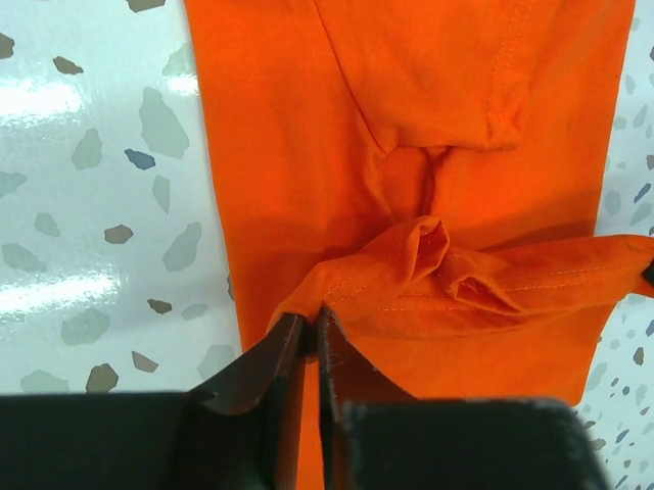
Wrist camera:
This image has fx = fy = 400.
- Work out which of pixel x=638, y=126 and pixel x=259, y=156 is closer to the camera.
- pixel x=259, y=156
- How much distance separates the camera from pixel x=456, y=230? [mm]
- 204 millimetres
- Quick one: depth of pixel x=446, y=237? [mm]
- 166 millimetres
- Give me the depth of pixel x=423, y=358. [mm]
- 210 millimetres
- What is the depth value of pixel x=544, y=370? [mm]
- 251 millimetres
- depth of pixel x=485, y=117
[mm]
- 178 millimetres
